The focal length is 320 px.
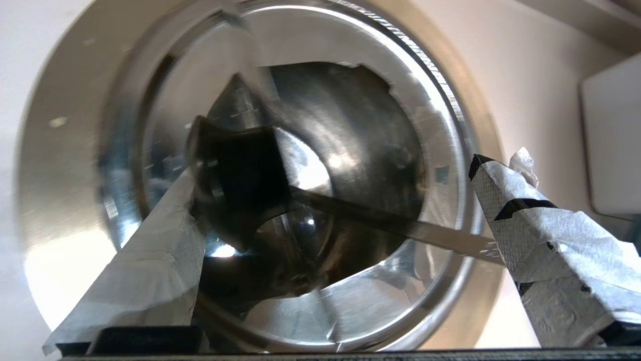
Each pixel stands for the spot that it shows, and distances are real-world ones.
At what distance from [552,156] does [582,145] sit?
5.2 centimetres

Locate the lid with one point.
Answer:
(351,121)

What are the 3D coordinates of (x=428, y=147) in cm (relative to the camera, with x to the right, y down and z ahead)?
(7.8, -2.5, 23.8)

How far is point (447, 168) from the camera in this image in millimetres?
236

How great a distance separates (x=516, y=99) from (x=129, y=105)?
0.991ft

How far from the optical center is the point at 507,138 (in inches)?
10.81

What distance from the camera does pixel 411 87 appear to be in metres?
0.238

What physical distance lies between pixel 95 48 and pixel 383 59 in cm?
17.6

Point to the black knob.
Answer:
(236,176)

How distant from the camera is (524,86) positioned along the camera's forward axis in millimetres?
296

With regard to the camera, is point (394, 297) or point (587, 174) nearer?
point (394, 297)

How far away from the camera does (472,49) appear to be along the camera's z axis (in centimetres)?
27.8

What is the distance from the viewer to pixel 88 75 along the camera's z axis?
15.6cm

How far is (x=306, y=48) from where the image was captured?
21.6cm

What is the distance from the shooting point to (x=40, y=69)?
154 mm

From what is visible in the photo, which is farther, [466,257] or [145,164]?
[466,257]

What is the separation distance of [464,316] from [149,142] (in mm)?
226

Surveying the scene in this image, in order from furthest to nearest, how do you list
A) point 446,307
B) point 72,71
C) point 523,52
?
point 523,52, point 446,307, point 72,71

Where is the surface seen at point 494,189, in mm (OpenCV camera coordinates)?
(52, 3, 97)
